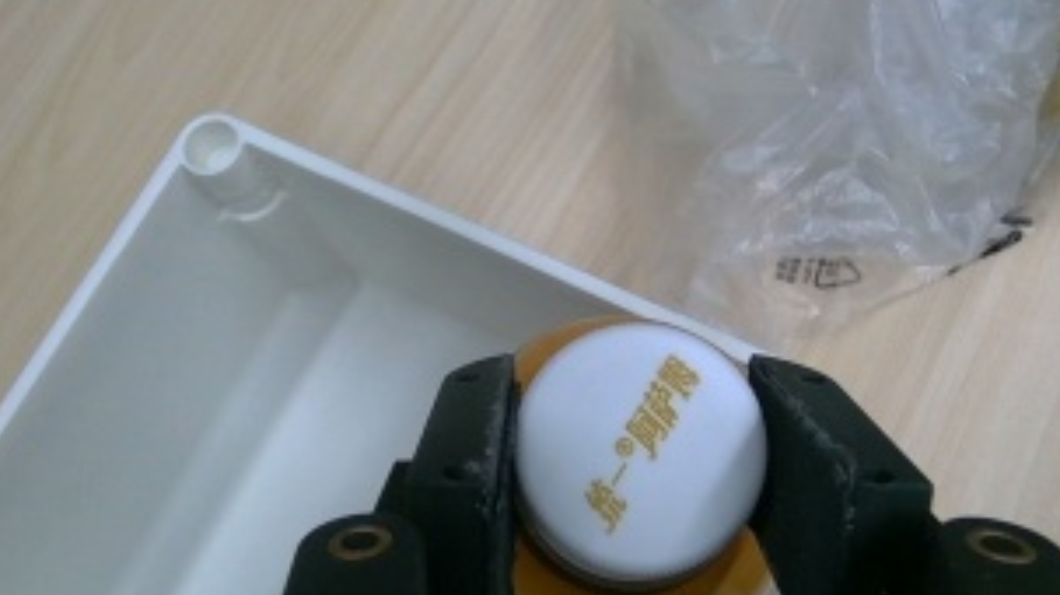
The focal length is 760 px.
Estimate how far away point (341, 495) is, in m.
0.262
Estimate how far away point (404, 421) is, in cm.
26.6
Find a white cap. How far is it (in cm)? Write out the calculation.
Location: (641, 442)
Edges: (641, 323), (641, 586)
Size in pixels = 586 - 323 = 263 px
Actual size ≈ 3.2 cm
Depth = focal length × actual size / size in pixels = 760 × 3.2 / 263 = 9.2 cm
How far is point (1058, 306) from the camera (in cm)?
26.3
